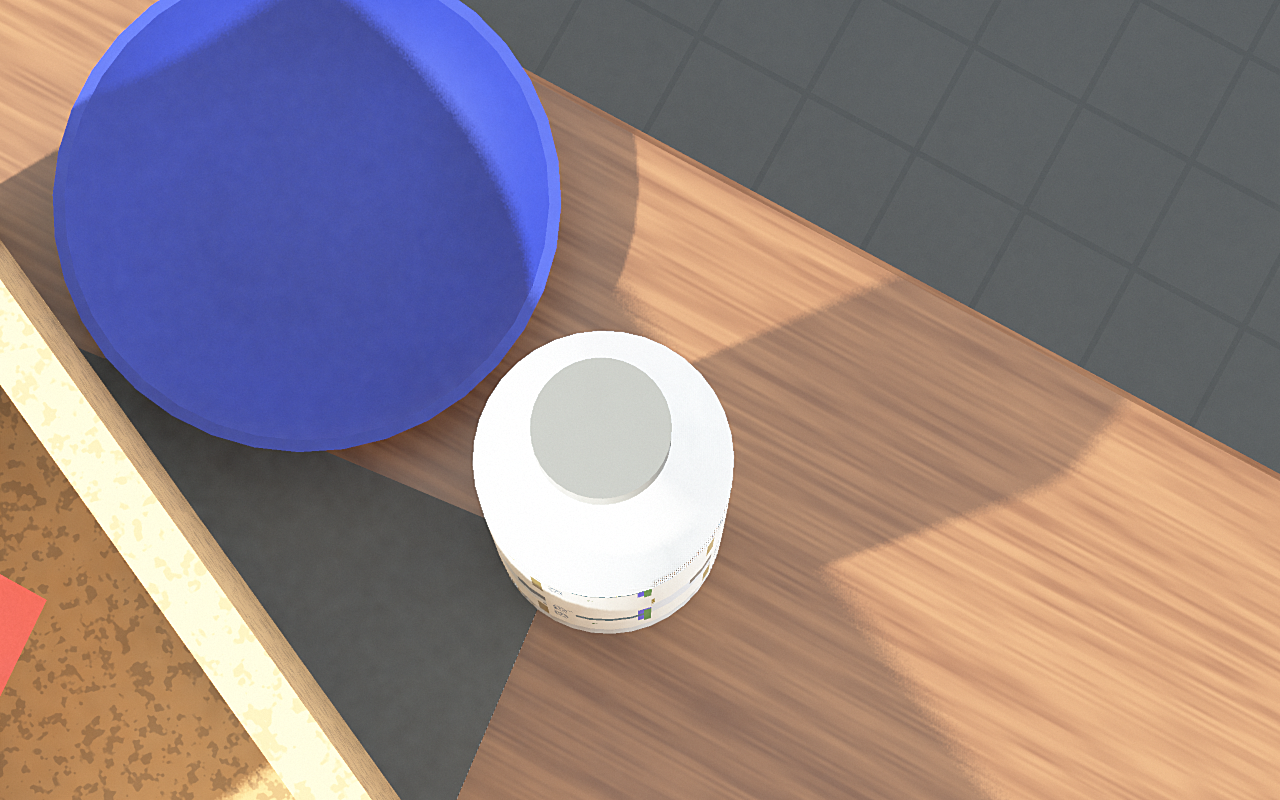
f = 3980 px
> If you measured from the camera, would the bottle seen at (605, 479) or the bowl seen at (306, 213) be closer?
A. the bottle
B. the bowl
A
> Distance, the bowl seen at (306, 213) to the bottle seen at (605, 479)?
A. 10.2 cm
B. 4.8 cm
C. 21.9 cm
C
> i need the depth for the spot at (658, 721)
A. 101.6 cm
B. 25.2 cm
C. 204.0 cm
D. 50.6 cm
A
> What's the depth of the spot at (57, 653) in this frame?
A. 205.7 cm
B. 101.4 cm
B
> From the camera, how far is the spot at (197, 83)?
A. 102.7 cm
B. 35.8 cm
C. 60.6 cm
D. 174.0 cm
A
